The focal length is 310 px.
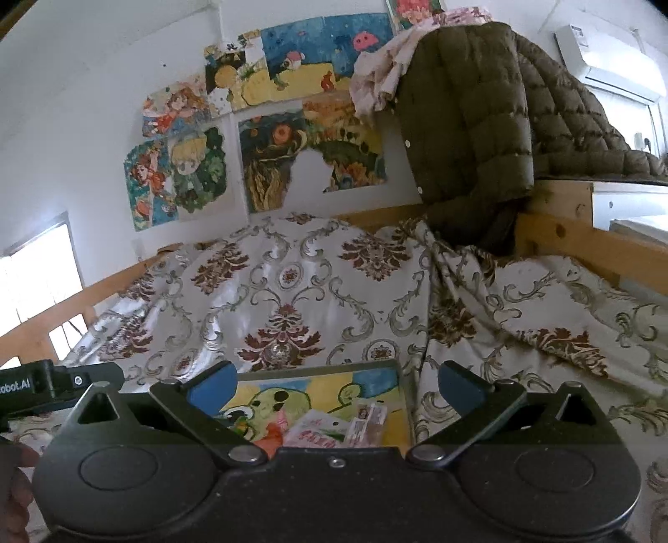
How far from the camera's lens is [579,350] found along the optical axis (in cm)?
27.7

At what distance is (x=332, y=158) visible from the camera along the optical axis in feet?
3.596

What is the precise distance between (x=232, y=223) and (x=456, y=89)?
932 millimetres

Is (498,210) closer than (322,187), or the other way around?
(498,210)

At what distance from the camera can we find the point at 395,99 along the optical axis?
79.7 cm

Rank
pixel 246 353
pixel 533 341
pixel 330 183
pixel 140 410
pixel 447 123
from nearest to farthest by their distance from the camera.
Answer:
pixel 140 410, pixel 533 341, pixel 246 353, pixel 447 123, pixel 330 183

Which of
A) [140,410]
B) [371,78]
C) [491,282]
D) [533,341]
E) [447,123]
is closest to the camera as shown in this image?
[140,410]

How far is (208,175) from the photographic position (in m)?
1.113

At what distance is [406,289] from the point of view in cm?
64.7

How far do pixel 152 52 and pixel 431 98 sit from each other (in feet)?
4.137

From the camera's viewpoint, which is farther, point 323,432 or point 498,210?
point 498,210

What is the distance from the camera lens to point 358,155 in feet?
3.573

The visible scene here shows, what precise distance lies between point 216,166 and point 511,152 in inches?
40.82

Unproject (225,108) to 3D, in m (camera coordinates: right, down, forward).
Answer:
(-0.443, -0.707, 1.026)

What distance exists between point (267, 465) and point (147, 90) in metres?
1.547

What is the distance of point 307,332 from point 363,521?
23.13 inches

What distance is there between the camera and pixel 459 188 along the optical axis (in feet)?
2.399

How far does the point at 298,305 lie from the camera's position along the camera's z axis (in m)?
0.665

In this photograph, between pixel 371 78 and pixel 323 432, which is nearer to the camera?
pixel 323 432

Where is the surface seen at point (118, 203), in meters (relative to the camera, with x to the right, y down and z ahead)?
(-1.011, -0.389, 1.143)

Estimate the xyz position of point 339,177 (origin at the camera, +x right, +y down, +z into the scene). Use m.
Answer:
(0.006, -0.413, 1.117)

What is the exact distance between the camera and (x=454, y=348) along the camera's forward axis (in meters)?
0.461

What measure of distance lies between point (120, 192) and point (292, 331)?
1.160 m
